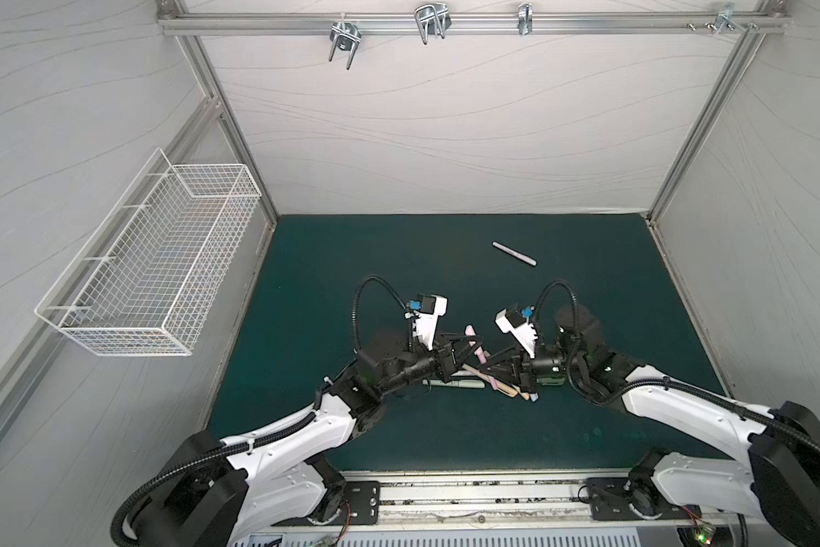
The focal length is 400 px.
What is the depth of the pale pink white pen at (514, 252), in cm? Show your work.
Opposite edges: (491, 241), (536, 263)
Real size ≈ 14.4 cm
Size in the image = √((536 − 491)² + (263 − 241)²) = 50 px
Distance from the camera = focal length × real size ÷ size in the image = 400 × 14.4 ÷ 50 = 115.2 cm
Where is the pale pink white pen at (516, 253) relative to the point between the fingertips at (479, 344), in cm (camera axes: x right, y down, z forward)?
13.5, -17.1, 40.3
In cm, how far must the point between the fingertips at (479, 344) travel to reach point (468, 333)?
3.3
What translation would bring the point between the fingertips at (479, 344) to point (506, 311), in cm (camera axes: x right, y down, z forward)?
4.6, -6.5, -2.9
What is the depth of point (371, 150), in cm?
108.6
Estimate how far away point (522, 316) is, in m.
0.699
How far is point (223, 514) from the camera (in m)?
0.406
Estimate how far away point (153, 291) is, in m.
0.682
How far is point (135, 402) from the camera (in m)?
0.716
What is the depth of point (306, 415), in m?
0.544
